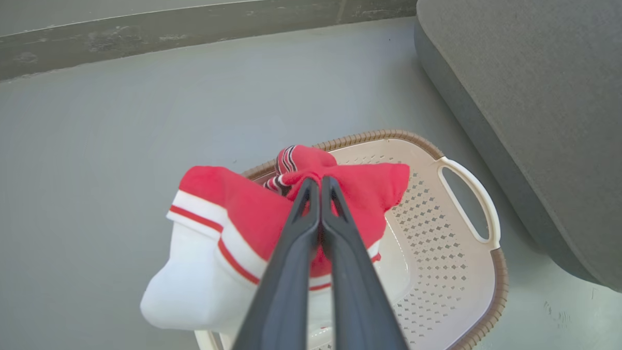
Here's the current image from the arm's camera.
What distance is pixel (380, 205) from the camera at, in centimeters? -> Approx. 13 cm.
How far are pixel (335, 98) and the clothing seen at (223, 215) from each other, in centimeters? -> Approx. 38 cm.
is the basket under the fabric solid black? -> no, it's cream with a tan rim
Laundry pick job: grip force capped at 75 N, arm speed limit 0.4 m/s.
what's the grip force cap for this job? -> The grip force cap is 75 N.
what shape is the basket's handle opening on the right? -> It's an elongated, rounded loop.
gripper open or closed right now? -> The gripper is closed, with its fingertips together on the red fabric.
